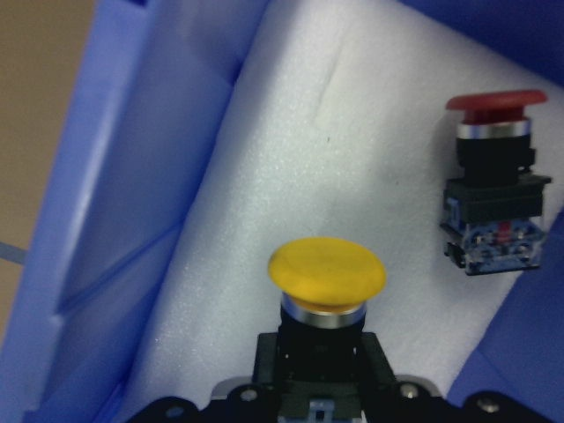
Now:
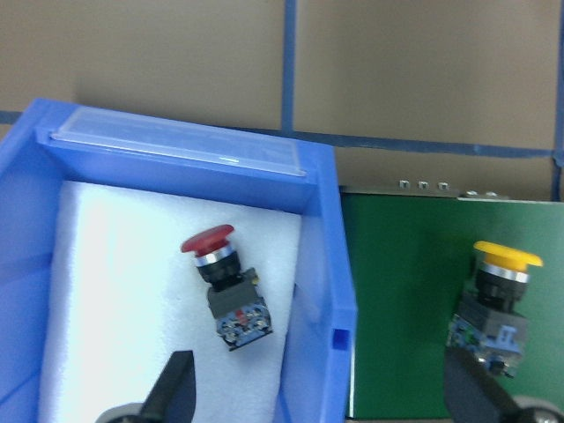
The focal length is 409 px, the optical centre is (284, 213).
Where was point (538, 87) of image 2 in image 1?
out of view
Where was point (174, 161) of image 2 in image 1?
out of view
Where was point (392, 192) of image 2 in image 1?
out of view
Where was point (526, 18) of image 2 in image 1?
out of view
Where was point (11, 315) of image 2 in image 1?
[191, 129]
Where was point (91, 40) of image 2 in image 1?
out of view
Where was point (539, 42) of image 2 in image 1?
out of view
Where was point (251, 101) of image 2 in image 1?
out of view
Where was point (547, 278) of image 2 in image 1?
out of view
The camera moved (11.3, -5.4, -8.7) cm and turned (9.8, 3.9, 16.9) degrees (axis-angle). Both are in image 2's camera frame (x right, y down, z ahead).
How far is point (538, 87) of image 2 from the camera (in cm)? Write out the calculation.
In image 1: out of view, so can't triangulate
Depth by eye ≈ 36.0 cm
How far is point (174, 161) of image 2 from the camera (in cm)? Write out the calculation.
In image 1: out of view, so can't triangulate
Depth by eye ≈ 25.7 cm
